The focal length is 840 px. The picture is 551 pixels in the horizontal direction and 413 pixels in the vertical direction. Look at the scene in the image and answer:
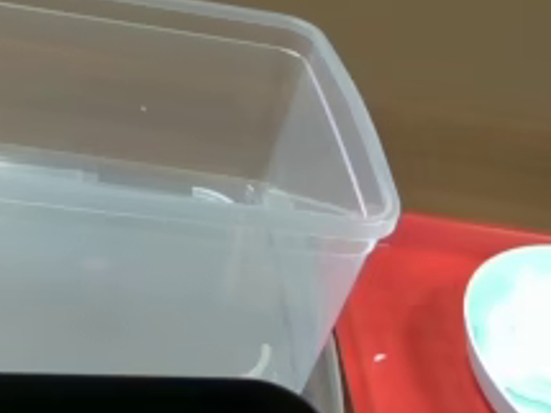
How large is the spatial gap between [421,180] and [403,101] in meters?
0.12

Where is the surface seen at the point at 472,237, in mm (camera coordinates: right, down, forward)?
(108, 17, 465)

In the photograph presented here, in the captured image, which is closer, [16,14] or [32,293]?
[32,293]

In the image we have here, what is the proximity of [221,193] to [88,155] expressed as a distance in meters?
0.07

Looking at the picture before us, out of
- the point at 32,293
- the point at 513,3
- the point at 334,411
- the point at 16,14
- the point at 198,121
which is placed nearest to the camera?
the point at 32,293

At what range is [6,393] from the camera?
0.875 ft

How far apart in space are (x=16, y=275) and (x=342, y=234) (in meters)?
0.11

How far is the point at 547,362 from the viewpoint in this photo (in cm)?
39.5

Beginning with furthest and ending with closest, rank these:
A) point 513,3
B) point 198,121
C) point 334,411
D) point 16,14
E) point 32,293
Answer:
point 513,3 > point 198,121 > point 16,14 > point 334,411 > point 32,293

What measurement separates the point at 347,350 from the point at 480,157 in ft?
0.84

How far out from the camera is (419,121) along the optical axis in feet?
1.98

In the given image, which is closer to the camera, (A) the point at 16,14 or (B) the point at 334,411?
(B) the point at 334,411

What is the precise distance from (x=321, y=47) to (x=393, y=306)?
0.13 meters

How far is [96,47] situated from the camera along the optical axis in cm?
41.0

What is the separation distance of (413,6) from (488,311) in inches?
10.77

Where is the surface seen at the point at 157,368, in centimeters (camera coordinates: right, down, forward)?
(-4.5, 6.1, 31.3)

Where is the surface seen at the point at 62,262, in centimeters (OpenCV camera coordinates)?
(-7.1, 1.9, 27.4)

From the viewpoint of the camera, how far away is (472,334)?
37.1 cm

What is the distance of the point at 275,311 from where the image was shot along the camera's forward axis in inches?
11.78

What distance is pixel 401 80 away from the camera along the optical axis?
0.63m

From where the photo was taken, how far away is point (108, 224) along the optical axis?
0.26m

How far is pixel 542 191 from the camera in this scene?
0.56 m
